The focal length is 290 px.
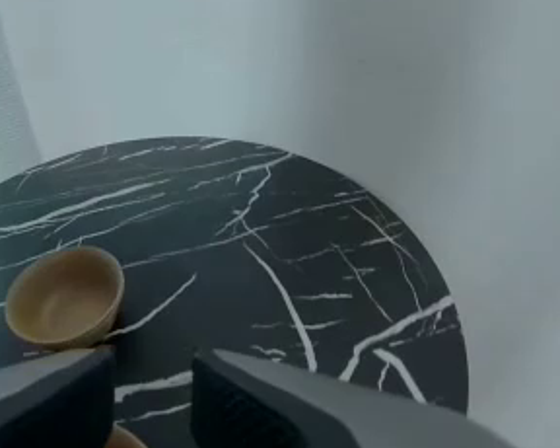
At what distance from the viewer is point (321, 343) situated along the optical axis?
0.273 metres

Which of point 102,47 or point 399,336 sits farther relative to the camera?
point 102,47

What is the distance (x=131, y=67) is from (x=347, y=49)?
0.619 metres

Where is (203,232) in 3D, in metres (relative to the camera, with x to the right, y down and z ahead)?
(-0.096, 0.012, 0.372)

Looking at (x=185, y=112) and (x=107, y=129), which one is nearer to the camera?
(x=185, y=112)

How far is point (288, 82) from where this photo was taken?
524 millimetres

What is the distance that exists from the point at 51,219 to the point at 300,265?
0.364 m

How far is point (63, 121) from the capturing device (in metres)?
1.077

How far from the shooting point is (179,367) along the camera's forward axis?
0.756 ft

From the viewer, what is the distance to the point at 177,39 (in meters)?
0.589

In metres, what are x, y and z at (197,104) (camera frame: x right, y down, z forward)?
(-0.181, -0.286, 0.649)

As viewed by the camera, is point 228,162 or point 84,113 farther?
point 84,113

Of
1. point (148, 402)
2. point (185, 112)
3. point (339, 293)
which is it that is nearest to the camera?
point (148, 402)

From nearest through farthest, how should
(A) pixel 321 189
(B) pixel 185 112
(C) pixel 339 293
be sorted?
1. (C) pixel 339 293
2. (A) pixel 321 189
3. (B) pixel 185 112

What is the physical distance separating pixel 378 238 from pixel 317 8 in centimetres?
35.9

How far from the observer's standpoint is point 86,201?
39.4 cm

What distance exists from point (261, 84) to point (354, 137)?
8.12 inches

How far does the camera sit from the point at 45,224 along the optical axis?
1.105 ft

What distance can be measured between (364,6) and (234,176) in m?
0.332

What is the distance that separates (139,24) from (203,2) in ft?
0.779

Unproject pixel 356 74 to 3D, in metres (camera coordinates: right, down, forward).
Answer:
(0.131, -0.224, 0.453)

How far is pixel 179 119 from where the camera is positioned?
69.7cm

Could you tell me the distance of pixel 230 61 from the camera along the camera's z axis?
561 mm
